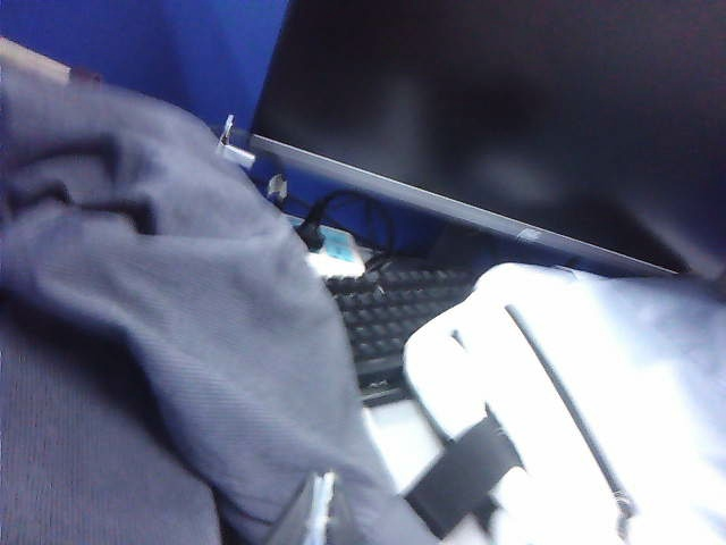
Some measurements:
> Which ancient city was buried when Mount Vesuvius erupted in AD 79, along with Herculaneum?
Pompeii
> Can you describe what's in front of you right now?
I see a cluttered desk, with a large piece of fabric on the left and a bright white item with a dark strap on the lower right. Between and behind them are a keyboard, some cables and a dark monitor, against a plain backdrop.
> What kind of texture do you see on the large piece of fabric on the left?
Fine ribbed lines
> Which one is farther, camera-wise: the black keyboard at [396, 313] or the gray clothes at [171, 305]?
black keyboard
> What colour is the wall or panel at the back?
Blue
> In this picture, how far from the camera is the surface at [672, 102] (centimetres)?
49.8
